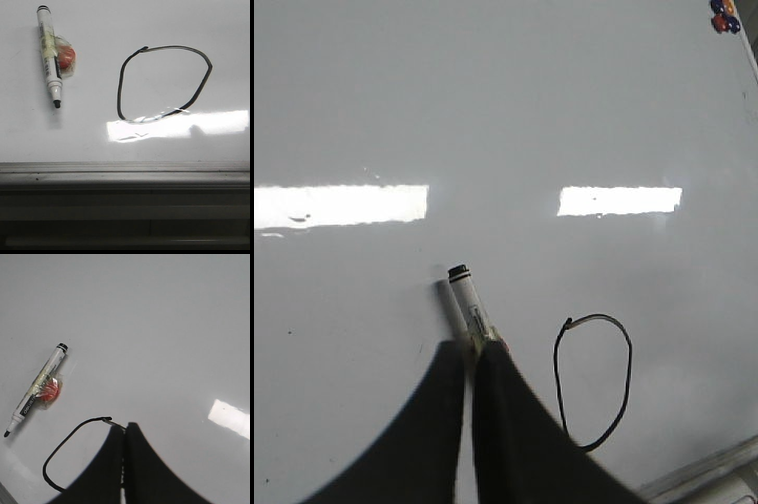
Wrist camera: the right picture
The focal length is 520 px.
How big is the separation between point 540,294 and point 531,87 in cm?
18.2

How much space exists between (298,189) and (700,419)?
1.299 feet

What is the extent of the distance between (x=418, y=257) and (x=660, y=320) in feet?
0.826

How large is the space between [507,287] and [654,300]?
17.2 centimetres

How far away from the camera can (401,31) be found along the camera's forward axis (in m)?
0.371

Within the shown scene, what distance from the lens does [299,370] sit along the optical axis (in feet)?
0.879

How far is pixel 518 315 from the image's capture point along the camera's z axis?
37.6 centimetres

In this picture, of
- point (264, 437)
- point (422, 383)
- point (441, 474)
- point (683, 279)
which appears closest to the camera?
point (441, 474)

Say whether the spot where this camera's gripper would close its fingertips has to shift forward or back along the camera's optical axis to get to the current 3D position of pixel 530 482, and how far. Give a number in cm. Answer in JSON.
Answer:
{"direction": "back", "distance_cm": 5.1}

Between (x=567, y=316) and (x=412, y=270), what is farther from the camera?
(x=567, y=316)

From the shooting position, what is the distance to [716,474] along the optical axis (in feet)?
1.561

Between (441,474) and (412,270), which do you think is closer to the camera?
(441,474)

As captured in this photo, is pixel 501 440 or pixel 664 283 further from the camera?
pixel 664 283

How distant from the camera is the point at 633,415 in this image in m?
0.433

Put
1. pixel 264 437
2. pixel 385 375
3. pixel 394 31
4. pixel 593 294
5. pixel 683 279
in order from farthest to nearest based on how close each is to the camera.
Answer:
pixel 683 279, pixel 593 294, pixel 394 31, pixel 385 375, pixel 264 437

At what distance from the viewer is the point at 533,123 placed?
43.7cm

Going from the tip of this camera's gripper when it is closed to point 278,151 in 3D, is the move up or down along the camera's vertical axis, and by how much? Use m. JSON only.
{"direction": "up", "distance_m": 0.086}

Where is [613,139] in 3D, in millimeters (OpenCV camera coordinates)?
(103, -109, 502)

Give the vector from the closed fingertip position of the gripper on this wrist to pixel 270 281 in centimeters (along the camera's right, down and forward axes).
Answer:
(-11.7, -1.2, 15.1)

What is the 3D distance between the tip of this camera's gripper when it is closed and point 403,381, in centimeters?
20.0

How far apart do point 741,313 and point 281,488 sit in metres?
0.474

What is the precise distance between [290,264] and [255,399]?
7.1 centimetres

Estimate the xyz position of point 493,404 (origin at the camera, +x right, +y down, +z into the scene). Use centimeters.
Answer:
(-0.2, 2.5, 8.7)

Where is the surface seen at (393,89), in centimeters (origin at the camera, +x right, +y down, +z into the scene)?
(-7.8, -11.3, 35.3)

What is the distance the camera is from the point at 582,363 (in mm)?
407

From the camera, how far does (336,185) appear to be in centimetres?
30.8

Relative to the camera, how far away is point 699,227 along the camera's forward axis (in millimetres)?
554
